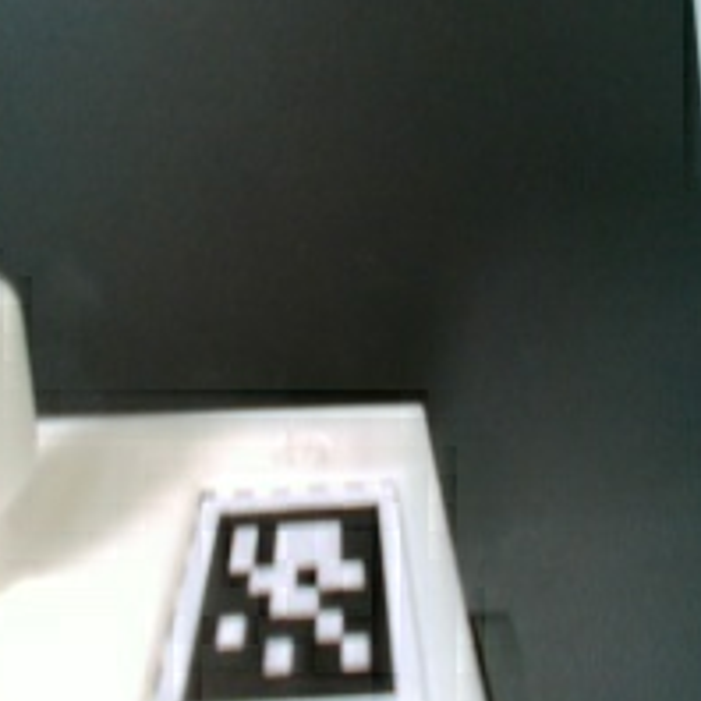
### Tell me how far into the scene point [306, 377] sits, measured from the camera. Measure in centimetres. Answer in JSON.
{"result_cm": 10.5}

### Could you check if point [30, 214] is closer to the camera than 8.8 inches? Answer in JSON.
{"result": true}

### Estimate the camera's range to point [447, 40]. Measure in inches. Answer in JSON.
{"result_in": 3.8}

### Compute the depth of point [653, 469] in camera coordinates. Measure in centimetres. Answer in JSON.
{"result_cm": 10.8}

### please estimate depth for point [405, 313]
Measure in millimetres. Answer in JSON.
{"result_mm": 103}

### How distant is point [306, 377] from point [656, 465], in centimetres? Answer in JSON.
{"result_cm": 6.8}

